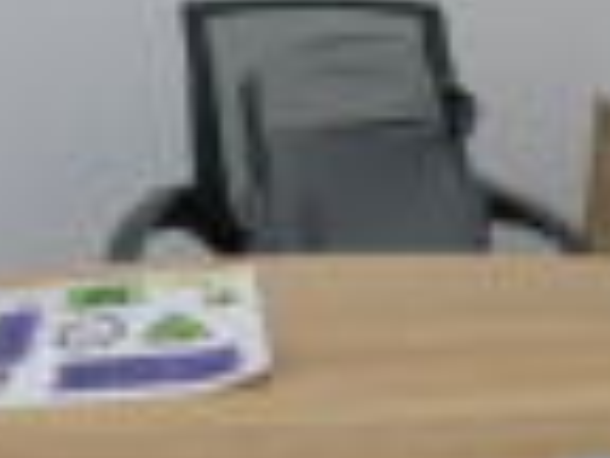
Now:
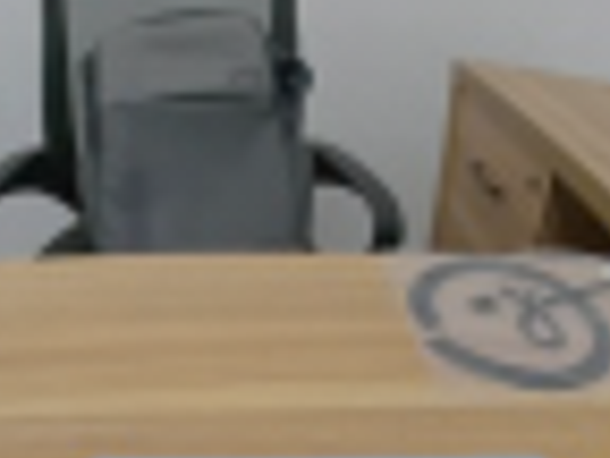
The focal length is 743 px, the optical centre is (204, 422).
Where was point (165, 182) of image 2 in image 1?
[343, 214]
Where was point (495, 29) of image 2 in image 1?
[609, 71]
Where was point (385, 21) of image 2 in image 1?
[506, 63]
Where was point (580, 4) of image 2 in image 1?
out of view
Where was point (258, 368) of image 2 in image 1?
out of view
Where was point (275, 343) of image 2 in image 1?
out of view
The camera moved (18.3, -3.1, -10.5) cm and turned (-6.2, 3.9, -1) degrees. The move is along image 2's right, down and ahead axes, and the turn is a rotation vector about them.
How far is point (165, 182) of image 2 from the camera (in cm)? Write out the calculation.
Match in image 1: (343, 214)
Lens distortion: too large to triangulate
Depth by eye ~ 102.8 cm
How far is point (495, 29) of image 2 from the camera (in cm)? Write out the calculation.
Match in image 1: (609, 71)
Lens distortion: too large to triangulate
Depth by eye ~ 146.5 cm
